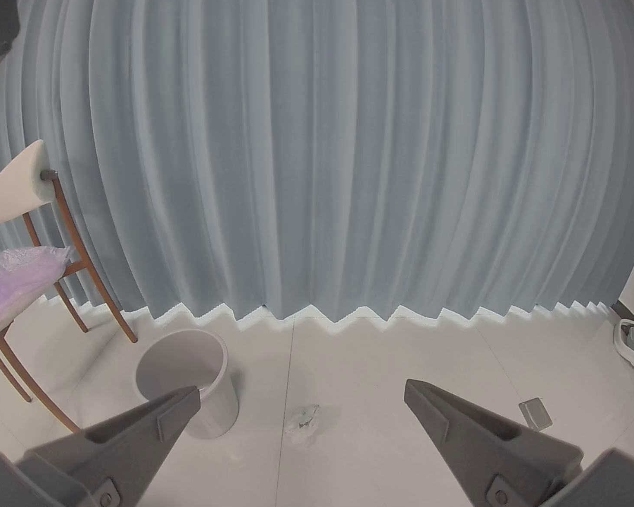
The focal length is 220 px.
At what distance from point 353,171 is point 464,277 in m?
0.575

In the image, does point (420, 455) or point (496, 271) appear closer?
point (420, 455)

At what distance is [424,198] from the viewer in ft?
2.024

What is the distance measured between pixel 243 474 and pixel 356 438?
287 mm

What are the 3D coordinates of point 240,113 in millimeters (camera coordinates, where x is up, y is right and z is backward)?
(408, -213, -573)

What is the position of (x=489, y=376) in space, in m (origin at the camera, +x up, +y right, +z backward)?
(-0.377, 0.565, -0.548)

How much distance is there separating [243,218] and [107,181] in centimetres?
49.1

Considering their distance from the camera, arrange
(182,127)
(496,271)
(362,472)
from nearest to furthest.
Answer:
1. (362,472)
2. (182,127)
3. (496,271)

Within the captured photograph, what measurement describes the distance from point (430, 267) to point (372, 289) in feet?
0.731

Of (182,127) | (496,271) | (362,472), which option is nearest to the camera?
(362,472)

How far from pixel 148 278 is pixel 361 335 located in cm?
84.5

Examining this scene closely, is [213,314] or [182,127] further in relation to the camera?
[213,314]

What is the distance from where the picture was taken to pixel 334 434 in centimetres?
44.6

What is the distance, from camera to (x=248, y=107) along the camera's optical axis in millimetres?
550

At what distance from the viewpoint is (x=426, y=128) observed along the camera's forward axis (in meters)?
0.519

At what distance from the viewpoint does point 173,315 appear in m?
0.844

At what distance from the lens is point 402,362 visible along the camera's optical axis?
630mm

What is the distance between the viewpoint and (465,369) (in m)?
0.586

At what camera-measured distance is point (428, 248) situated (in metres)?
0.709

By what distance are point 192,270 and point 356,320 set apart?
25.19 inches

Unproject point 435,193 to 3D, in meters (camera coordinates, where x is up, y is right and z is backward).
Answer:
(0.184, 0.353, -0.621)

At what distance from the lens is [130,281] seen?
30.45 inches

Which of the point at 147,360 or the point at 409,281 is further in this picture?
the point at 409,281
